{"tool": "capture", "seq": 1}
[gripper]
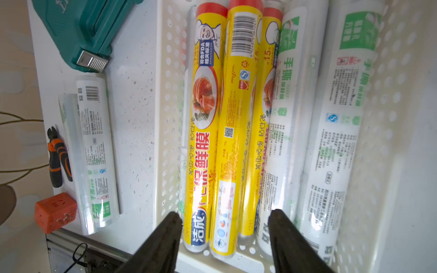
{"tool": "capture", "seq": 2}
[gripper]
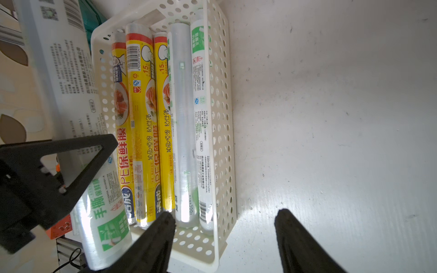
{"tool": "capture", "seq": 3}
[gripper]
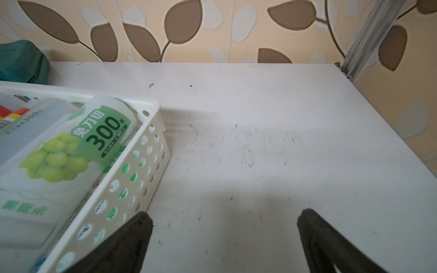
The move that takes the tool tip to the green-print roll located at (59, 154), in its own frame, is 125 millimetres to the left, 22 millimetres up and 35 millimetres forward.
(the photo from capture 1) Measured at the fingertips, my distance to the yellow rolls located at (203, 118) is 118 millimetres.
